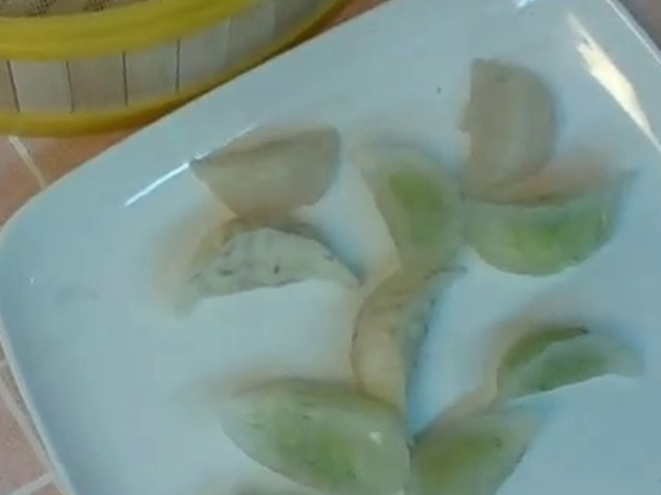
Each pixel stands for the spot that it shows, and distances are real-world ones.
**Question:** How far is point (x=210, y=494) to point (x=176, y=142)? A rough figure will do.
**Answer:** ~0.12 m

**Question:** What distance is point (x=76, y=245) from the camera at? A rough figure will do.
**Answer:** Depth: 0.49 m.

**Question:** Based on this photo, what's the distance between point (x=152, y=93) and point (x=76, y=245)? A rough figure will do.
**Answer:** About 0.06 m.

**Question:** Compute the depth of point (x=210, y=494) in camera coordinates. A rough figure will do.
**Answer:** 0.47 m from the camera.

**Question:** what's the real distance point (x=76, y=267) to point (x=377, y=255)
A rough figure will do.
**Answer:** I'd say 0.10 m.

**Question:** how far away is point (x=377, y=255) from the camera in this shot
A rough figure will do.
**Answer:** Point (x=377, y=255) sits about 0.50 m away.

